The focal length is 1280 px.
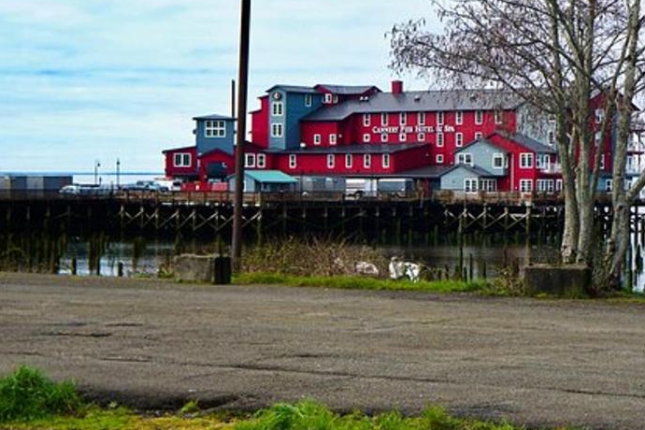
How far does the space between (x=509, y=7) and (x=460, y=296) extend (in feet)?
21.5

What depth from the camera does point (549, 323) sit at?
2090cm

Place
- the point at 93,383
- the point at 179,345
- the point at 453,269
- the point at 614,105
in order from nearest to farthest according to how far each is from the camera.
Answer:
the point at 93,383
the point at 179,345
the point at 614,105
the point at 453,269

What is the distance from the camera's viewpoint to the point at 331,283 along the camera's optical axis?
28342 millimetres

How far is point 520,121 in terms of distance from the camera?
3091cm

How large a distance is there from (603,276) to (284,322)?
8.91 meters

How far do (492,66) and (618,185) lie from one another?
4.18 m

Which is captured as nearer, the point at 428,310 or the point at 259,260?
the point at 428,310

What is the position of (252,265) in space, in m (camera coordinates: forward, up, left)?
(32.87, -1.31, 1.78)

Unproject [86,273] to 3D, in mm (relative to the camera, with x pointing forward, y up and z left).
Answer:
(51556, -2339, 9438)

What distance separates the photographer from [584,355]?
17.1 meters

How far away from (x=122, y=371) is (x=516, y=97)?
1524 centimetres

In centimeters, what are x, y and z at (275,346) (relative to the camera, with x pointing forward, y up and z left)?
(1820, -186, 67)

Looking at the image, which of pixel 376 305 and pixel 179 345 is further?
pixel 376 305

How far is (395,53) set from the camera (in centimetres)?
2761

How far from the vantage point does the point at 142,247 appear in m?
72.1

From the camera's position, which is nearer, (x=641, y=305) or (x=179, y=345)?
(x=179, y=345)

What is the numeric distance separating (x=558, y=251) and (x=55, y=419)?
23379mm

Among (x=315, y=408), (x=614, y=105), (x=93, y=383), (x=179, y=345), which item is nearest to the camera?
(x=315, y=408)

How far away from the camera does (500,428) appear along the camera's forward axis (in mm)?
12210

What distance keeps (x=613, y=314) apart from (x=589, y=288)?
2.84 metres

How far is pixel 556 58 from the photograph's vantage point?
92.2 ft

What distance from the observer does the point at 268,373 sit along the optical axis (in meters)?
15.7
